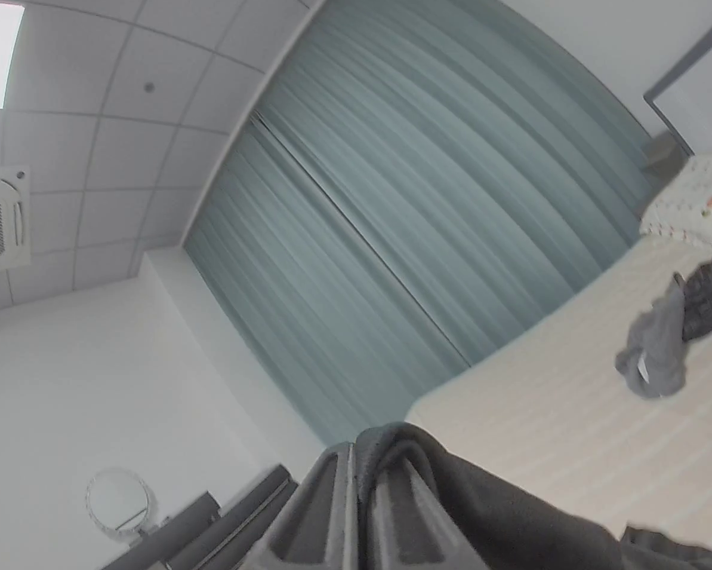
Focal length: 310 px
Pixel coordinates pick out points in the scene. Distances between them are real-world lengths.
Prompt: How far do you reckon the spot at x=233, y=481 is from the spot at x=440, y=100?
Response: approx 10.6 feet

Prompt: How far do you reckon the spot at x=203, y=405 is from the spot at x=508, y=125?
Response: approx 10.4 feet

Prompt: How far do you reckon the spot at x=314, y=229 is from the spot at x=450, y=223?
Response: approx 3.2 feet

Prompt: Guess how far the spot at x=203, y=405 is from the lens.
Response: Maybe 8.4 feet.

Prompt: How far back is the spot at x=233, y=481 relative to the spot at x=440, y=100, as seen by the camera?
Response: Around 2.1 feet deeper.

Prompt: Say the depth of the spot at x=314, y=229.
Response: Roughly 7.4 feet.

